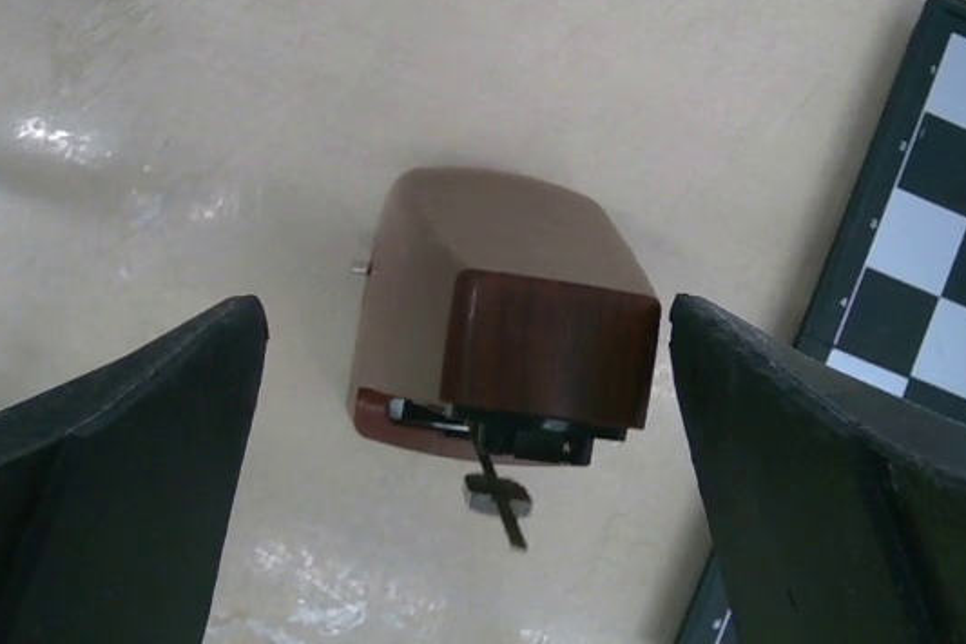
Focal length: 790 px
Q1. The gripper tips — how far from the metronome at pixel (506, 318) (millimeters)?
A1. 14 millimeters

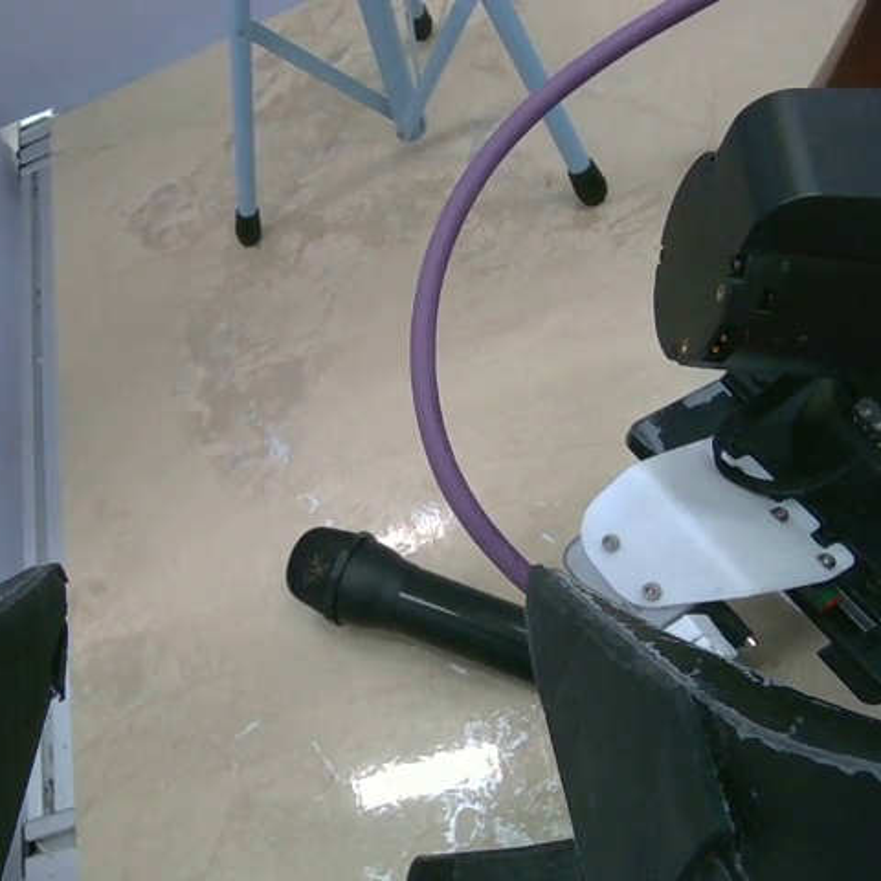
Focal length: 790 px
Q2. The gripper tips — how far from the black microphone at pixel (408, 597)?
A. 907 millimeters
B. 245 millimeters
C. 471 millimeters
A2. B

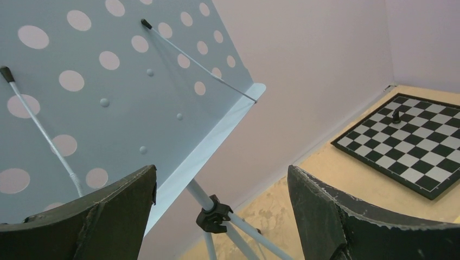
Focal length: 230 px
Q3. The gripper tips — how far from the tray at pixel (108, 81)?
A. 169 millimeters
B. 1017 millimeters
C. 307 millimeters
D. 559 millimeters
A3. A

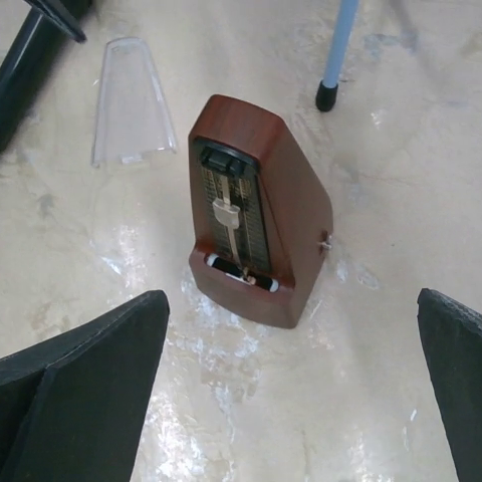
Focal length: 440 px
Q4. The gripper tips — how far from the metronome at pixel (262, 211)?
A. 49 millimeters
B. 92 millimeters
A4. B

